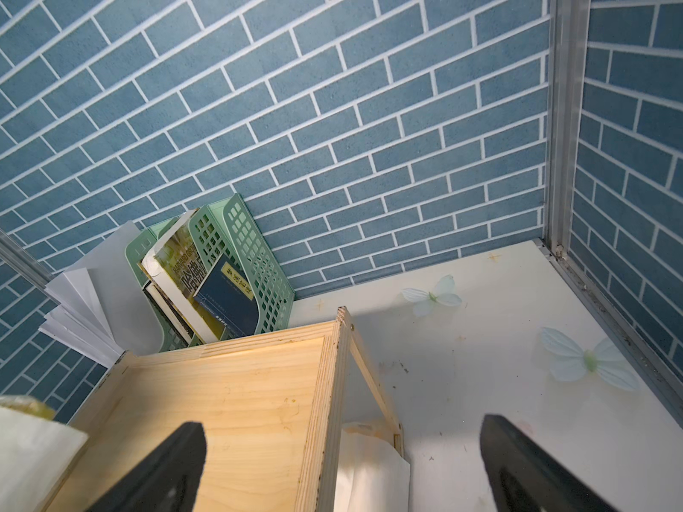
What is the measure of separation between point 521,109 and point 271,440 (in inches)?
22.50

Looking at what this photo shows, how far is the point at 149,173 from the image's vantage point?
1.886 ft

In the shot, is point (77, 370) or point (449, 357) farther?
point (77, 370)

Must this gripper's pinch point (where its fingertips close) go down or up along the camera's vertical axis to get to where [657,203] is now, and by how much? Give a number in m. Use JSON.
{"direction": "up", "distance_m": 0.113}

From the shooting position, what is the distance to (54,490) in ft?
0.826

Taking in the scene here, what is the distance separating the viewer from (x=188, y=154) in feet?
1.808

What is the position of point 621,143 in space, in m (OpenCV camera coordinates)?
(0.369, -0.139, 0.392)

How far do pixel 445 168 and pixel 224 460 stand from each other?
52.9 centimetres

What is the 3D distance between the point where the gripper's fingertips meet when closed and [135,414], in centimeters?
31.3

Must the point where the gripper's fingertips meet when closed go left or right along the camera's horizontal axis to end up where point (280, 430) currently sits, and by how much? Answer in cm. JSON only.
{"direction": "left", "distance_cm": 4.8}

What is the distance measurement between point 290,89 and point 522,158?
0.423 m

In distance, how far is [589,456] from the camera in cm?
31.7

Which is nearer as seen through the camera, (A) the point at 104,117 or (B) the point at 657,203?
(B) the point at 657,203

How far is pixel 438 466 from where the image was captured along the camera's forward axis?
1.163 feet

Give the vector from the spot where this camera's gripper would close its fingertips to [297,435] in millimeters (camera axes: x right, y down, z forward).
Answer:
(-33, 78, 126)

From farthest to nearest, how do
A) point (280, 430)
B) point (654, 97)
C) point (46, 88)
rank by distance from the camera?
point (46, 88), point (654, 97), point (280, 430)

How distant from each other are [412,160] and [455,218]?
15.2 centimetres

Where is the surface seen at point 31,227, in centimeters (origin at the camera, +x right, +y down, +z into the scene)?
(-73.1, -6.3, 66.2)

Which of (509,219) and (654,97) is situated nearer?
(654,97)

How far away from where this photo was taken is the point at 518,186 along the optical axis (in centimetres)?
55.8

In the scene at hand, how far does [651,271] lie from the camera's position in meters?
0.385

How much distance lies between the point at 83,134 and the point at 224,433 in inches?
23.72

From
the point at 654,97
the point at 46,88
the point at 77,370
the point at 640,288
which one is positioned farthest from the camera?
the point at 77,370

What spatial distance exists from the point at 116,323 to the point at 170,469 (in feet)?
1.959

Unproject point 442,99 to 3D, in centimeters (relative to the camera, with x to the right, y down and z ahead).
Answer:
(16.6, -23.9, 48.5)

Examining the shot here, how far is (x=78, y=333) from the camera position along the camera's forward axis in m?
0.495

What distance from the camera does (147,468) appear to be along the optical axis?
2.71 inches
